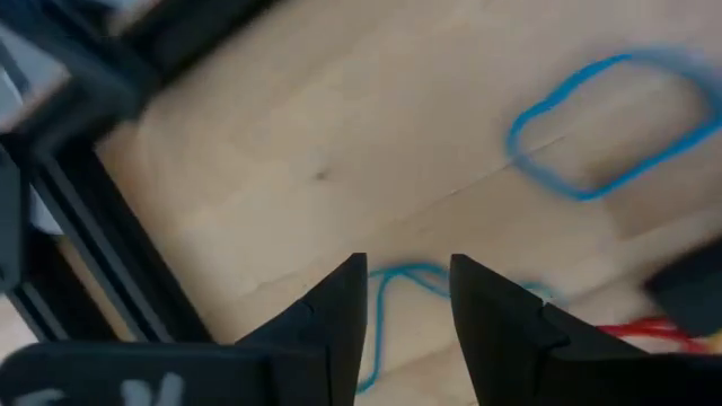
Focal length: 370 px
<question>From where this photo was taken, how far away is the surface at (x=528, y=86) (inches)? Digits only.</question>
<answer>5.2</answer>
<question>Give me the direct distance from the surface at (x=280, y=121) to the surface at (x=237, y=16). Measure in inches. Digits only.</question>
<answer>1.7</answer>
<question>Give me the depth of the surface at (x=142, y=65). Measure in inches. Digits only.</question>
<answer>5.4</answer>
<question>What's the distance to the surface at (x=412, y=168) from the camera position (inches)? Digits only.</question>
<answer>5.8</answer>
